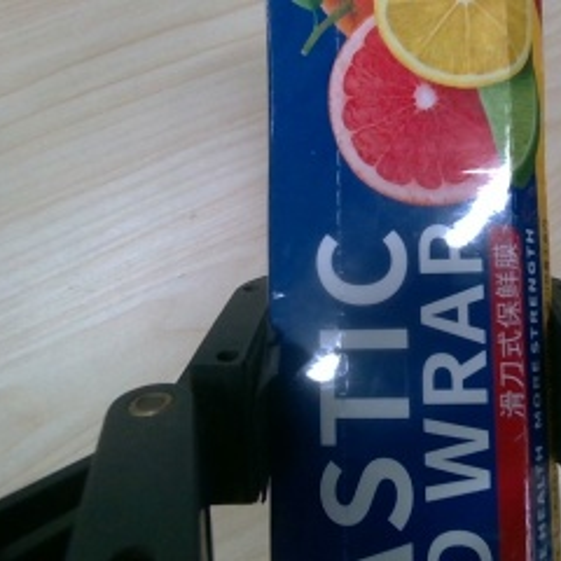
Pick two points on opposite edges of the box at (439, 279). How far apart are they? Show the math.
Real size ≈ 3.9 cm
Edges: (272, 281), (545, 279)
Size in the image = √((545 − 272)² + (281 − 279)²) = 273 px
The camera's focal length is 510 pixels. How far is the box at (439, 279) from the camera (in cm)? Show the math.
Distance from the camera = focal length × real size ÷ size in the image = 510 × 3.9 ÷ 273 = 7.3 cm
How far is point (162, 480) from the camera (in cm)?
5.2
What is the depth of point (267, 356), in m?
0.073
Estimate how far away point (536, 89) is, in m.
0.076
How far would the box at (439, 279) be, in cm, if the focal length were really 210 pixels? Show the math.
Distance from the camera = focal length × real size ÷ size in the image = 210 × 3.9 ÷ 273 = 3.0 cm
